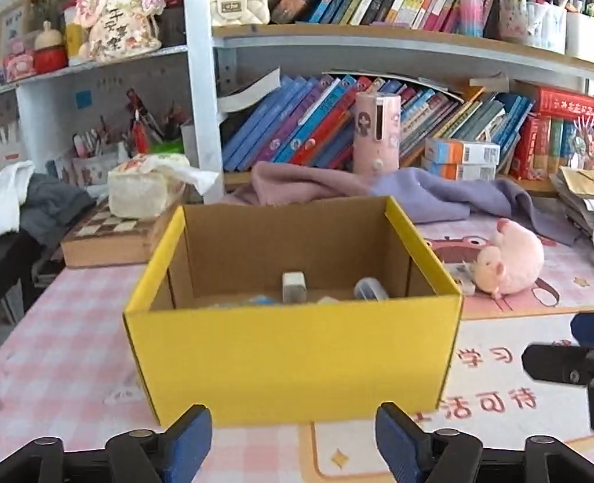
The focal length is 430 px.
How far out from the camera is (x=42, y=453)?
75 mm

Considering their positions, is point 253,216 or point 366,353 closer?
point 366,353

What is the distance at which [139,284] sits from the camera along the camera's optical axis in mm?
313

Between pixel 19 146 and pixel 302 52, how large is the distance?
67.7 centimetres

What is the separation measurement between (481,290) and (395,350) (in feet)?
0.90

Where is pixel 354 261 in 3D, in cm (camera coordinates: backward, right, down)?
(-51.0, 6.8, 2.3)

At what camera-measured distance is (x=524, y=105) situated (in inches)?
31.69

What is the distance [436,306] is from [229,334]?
0.14 metres

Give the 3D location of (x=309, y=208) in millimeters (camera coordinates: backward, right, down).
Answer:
(-480, 13, -37)

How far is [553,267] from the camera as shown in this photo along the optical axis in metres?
0.58

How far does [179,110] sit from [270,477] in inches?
33.29

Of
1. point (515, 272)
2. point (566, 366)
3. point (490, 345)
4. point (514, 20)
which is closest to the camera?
point (566, 366)

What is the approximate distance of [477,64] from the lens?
35.80 inches

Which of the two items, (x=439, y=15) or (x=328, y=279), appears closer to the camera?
(x=328, y=279)

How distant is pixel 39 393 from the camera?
36.0cm

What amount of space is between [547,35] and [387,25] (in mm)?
309

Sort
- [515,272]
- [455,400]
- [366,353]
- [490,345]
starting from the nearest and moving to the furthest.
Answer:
[366,353], [455,400], [490,345], [515,272]

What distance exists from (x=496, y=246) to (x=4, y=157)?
102.8cm

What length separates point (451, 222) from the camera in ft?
2.37

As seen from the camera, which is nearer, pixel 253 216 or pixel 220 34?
pixel 253 216

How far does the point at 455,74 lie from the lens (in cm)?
92.0

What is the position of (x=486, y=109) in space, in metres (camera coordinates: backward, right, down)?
(-0.811, 0.388, -0.285)

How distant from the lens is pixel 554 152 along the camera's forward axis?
34.90 inches
